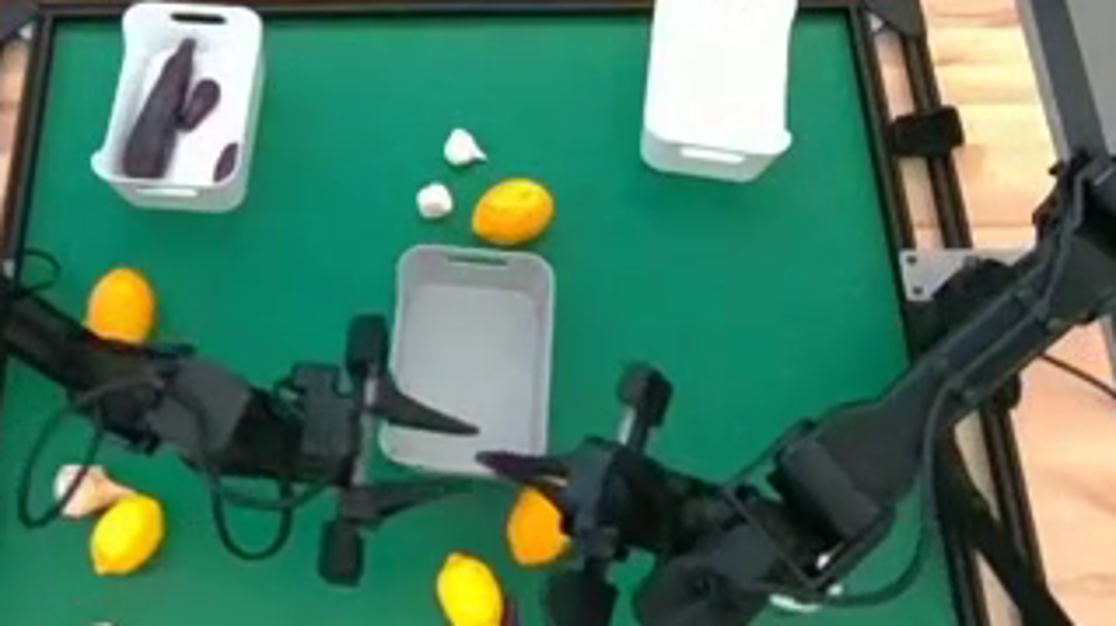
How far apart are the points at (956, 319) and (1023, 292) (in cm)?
30.4
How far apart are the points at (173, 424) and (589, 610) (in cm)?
29.4
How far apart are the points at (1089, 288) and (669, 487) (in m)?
0.272
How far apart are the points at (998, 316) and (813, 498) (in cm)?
14.9
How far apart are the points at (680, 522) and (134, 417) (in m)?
0.381
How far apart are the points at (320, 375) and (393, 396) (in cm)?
6.8
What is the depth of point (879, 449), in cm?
64.3
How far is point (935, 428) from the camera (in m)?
0.640
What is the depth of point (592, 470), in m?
0.688
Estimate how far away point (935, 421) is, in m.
0.640
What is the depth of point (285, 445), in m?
0.779
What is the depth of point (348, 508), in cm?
76.6
